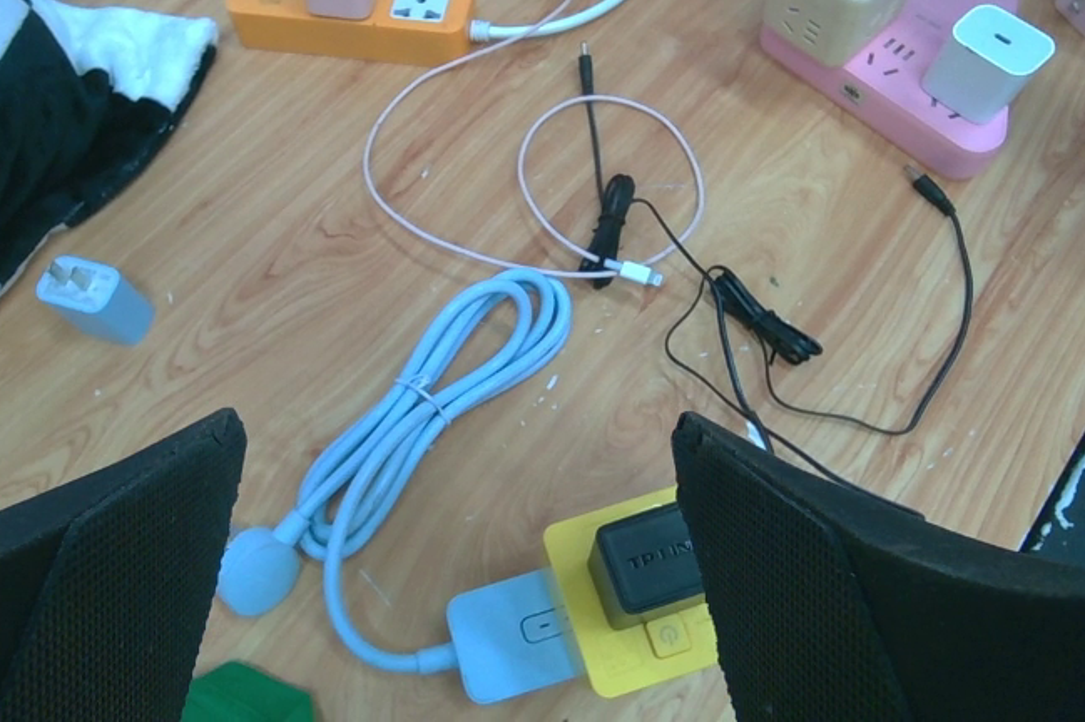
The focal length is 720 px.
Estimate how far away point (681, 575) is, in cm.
20.0
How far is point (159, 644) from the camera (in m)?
0.11
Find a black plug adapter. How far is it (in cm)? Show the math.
Location: (642, 564)
Edge pixels: (627, 517), (661, 616)
Apparent size = √((661 − 627)² + (616 − 517)²) = 105 px
Real size ≈ 2.9 cm
Depth = focal length × real size ÷ apparent size = 720 × 2.9 ÷ 105 = 19.9 cm
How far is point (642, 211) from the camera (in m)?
0.41
